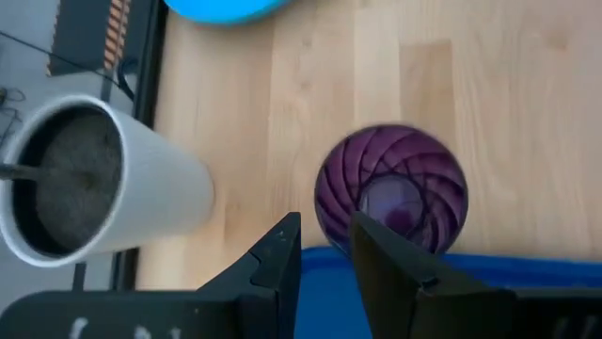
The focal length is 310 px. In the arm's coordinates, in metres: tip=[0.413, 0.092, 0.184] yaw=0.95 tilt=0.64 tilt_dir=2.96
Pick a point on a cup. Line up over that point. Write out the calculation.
Cup: at (390, 200)
Spot straight below the gripper: (374, 234)
Error right in the picture ~ 0.019 m
Error up in the picture ~ 0.016 m
Picture right, in the arm's axes = (cos(yaw), sin(yaw)) = (cos(0.95), sin(0.95)) = (0.582, 0.813)
Picture up, in the arm's axes = (-sin(yaw), cos(yaw)) = (-0.813, 0.582)
Move = error right * picture right + error up * picture up = 0.019 * (0.582, 0.813) + 0.016 * (-0.813, 0.582) = (-0.002, 0.025) m
Goal = tip + move = (0.413, 0.092) + (-0.002, 0.025) = (0.411, 0.117) m
Distance to move = sqrt((-0.002)**2 + 0.025**2) = 0.025 m
Lined up before moving (within 0.02 m)? 0.025 >= 0.02, so no
